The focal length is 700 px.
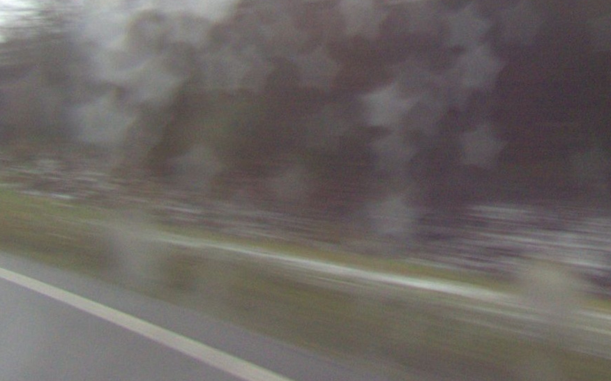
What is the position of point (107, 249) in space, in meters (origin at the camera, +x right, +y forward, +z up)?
(-2.86, 11.17, -0.83)

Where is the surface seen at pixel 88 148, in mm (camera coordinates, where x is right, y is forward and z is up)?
(-6446, 22664, 1289)

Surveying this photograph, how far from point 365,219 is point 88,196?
31.6 ft

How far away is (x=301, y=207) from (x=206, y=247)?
6.09 feet

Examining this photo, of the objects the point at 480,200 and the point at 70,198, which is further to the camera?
the point at 70,198

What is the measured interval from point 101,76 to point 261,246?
13.8m

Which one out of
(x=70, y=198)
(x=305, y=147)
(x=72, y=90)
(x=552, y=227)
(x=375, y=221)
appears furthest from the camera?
(x=72, y=90)

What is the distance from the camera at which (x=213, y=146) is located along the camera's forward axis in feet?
54.8

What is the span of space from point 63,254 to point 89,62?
55.6 feet

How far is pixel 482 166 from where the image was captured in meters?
12.1

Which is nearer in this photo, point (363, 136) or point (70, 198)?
point (363, 136)

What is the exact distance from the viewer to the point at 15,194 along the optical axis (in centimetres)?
2155

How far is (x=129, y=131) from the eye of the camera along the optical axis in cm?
2203

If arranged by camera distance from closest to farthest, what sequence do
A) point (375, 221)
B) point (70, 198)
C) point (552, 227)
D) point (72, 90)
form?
1. point (552, 227)
2. point (375, 221)
3. point (70, 198)
4. point (72, 90)

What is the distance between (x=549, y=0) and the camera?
35.7 ft

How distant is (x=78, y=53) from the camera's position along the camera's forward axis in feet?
79.3

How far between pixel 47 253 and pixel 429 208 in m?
5.68

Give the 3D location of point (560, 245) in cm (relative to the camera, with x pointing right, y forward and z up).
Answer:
(346, 915, -76)

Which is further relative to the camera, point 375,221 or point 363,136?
point 363,136

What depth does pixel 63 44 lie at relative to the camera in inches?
974

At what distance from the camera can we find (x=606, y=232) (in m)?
9.00

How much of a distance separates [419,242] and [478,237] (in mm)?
1023

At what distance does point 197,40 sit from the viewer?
691 inches
